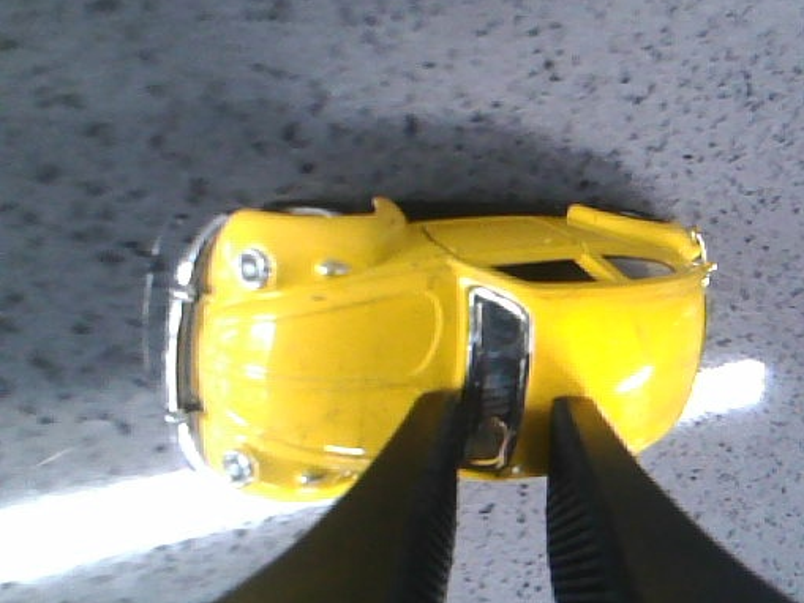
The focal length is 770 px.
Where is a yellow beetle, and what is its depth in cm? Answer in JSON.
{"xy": [316, 319], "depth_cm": 10.7}
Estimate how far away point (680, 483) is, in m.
0.205
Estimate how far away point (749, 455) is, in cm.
22.2
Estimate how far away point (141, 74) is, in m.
0.104
